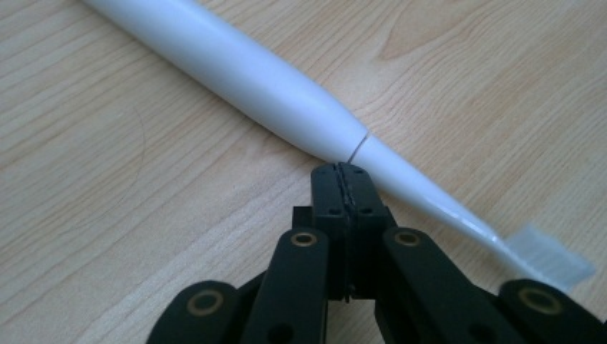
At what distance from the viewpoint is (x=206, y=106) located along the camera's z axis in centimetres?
12.8

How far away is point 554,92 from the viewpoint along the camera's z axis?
0.143 meters

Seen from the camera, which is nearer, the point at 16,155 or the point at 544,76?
the point at 16,155

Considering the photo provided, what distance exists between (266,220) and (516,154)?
0.108 meters

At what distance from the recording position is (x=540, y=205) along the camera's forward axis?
0.410ft

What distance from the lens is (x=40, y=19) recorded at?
136 millimetres

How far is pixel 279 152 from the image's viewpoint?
12.4cm

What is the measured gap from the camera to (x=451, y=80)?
14.1 centimetres

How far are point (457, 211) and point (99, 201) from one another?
0.122 m

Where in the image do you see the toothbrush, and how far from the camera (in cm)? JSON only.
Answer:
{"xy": [271, 89], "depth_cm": 11.3}

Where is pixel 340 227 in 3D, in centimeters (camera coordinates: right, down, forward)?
(0.9, 1.4, 7.7)

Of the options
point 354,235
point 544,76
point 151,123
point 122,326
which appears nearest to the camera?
point 354,235

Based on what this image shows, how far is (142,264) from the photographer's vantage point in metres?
0.107

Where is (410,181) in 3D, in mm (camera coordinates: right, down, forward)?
(32, 3, 95)

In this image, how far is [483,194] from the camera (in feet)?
0.409

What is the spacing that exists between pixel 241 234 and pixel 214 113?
0.051m

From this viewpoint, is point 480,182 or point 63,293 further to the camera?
point 480,182

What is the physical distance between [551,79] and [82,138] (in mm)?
207
